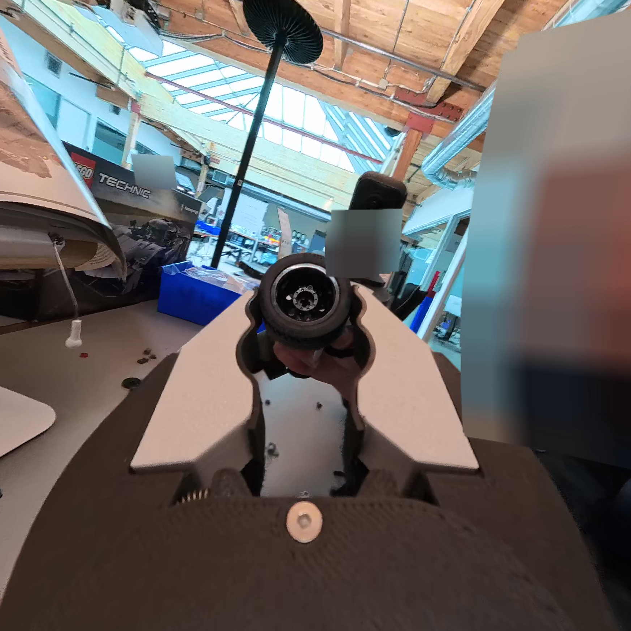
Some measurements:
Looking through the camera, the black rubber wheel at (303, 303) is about 0.139 meters away.
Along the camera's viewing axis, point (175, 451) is 0.062 meters out.
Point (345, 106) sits 3.946 meters from the camera.
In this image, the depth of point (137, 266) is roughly 0.596 meters.
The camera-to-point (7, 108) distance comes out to 0.215 meters.
